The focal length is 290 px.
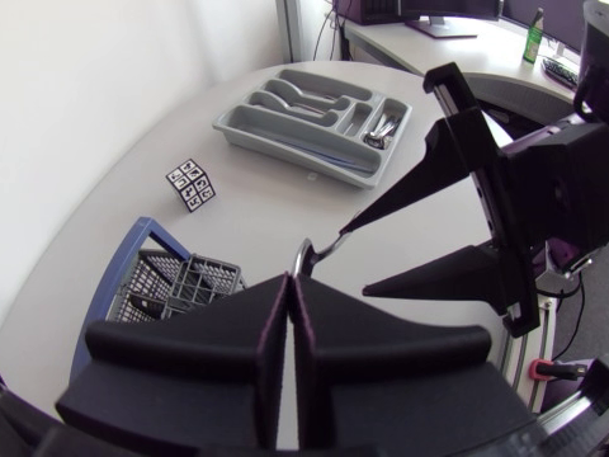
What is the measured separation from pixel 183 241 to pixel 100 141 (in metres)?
0.386

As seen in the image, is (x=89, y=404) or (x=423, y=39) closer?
(x=89, y=404)

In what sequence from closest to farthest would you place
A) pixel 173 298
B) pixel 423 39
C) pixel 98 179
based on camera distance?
pixel 173 298 < pixel 98 179 < pixel 423 39

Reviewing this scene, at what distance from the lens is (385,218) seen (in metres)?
0.464

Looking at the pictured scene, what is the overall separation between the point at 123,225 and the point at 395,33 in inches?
46.67

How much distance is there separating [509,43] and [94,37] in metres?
1.736

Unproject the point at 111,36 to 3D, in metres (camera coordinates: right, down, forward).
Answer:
(-0.453, -0.444, 0.446)

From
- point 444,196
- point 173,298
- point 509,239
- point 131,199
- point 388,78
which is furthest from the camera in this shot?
point 388,78

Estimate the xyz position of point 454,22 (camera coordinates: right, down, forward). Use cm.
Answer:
(81.3, -105.5, 106.7)

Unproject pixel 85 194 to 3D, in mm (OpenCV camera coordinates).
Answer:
(-548, -74, 566)

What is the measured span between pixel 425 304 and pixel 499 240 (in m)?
0.274

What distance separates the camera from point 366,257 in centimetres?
42.9

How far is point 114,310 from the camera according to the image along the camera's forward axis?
28.1 cm

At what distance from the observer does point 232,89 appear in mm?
748

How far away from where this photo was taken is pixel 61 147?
459 millimetres

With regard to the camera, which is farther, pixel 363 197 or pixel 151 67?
pixel 151 67

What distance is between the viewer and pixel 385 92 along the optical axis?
2.238ft

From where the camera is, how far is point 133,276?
1.025 ft

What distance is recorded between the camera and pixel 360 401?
37 millimetres

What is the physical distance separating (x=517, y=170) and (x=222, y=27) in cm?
99.0

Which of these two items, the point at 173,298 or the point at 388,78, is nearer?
the point at 173,298

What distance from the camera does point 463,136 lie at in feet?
0.390

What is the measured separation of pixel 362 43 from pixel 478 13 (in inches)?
24.73
